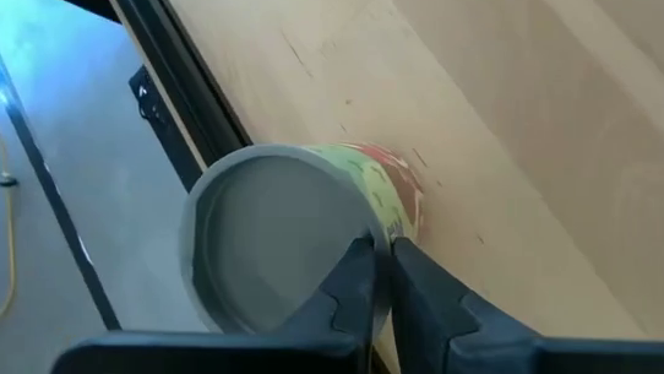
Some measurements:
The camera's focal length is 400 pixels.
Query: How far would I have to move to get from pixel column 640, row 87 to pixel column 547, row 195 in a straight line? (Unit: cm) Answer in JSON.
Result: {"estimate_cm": 5.0}
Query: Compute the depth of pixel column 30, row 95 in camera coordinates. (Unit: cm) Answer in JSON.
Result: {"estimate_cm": 149.8}
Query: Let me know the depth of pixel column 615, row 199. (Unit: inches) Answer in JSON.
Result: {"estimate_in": 5.6}
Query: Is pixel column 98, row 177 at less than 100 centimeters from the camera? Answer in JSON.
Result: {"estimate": false}
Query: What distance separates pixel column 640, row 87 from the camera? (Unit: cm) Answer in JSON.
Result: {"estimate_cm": 13.9}
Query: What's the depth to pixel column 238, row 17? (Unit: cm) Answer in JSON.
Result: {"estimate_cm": 20.4}
